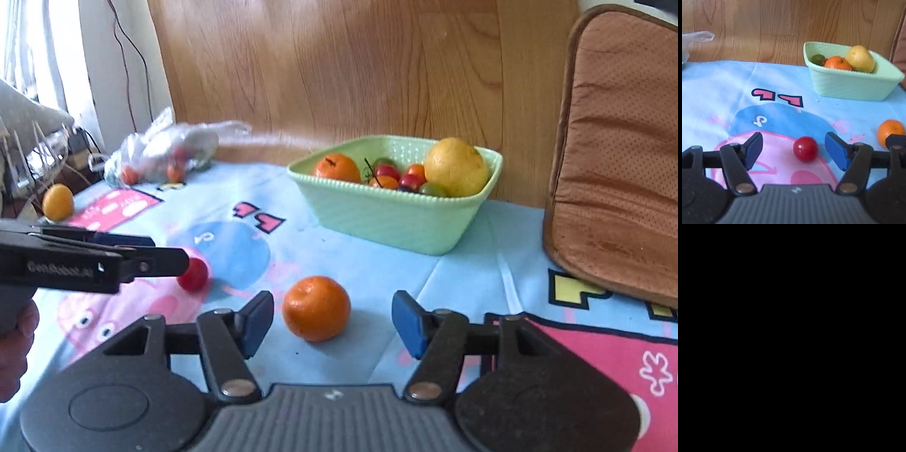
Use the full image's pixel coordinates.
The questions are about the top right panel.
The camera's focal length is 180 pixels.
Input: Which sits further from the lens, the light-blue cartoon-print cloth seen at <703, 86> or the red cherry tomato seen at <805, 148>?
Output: The light-blue cartoon-print cloth, I'd say.
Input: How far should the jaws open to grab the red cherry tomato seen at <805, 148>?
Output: 2.5 cm wide.
